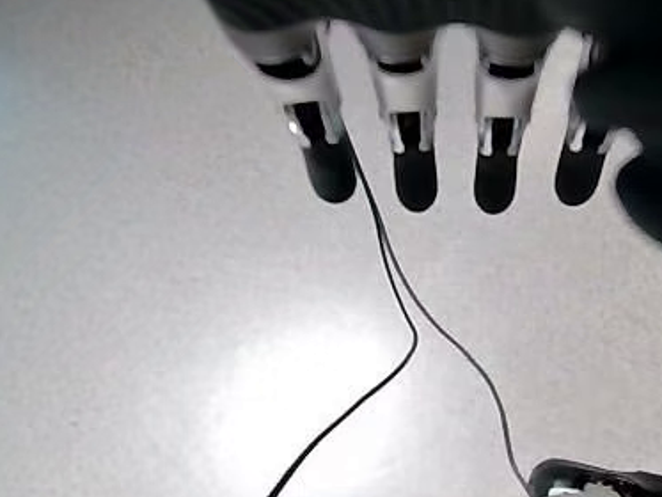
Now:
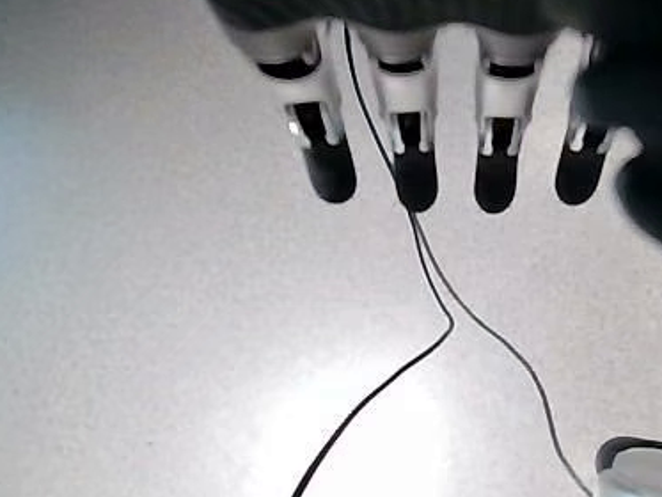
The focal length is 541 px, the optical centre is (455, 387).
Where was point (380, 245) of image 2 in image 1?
[331, 237]
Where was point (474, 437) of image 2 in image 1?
[410, 446]
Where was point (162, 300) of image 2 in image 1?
[96, 272]
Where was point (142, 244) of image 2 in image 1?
[79, 208]
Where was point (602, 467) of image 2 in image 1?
[534, 495]
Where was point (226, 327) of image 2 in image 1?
[163, 308]
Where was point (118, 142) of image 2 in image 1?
[59, 93]
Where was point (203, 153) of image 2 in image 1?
[150, 115]
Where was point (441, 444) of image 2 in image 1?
[375, 450]
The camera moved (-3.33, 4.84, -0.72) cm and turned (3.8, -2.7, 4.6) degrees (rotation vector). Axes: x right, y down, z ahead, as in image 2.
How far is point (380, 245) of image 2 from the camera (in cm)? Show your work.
In image 1: (331, 237)
Lens distortion: small
Corrected for the turn = (331, 237) rotated by (-3.8, 2.7, -4.6) degrees = (349, 285)
Shift in y = 285 − 245 = 40 px
Pixels from centre = 285 − 387 = -102 px
Depth = (focal length × move down − pixels from centre × move ahead) ÷ shift = (541 × 4.84 − (-102) × (-0.72)) ÷ 40 = (2618.44 − 73.44) ÷ 40 = 2545 ÷ 40 = 63.6 cm
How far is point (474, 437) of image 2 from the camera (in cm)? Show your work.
In image 1: (410, 446)
Lens distortion: small
Corrected for the turn = (410, 446) rotated by (-3.8, 2.7, -4.6) degrees = (442, 485)
Shift in y = 485 − 437 = 48 px
Pixels from centre = 485 − 387 = 98 px
Depth = (focal length × move down − pixels from centre × move ahead) ÷ shift = (541 × 4.84 − 98 × (-0.72)) ÷ 48 = (2618.44 − (-70.56)) ÷ 48 = 2689 ÷ 48 = 56.0 cm
